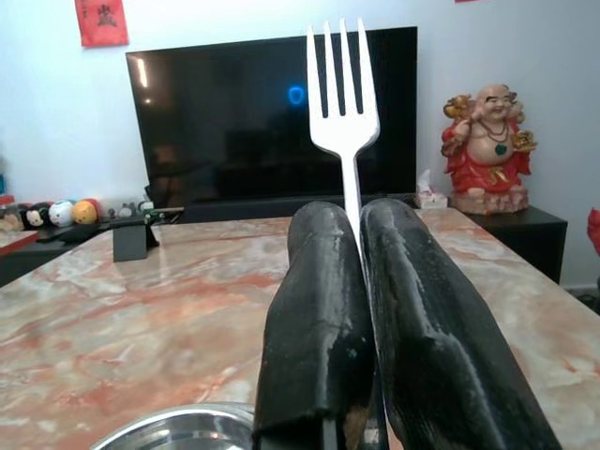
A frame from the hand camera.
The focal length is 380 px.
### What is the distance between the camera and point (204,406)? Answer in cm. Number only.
26.5

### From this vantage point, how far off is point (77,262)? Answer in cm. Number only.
74.9

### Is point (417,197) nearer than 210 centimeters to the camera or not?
Yes

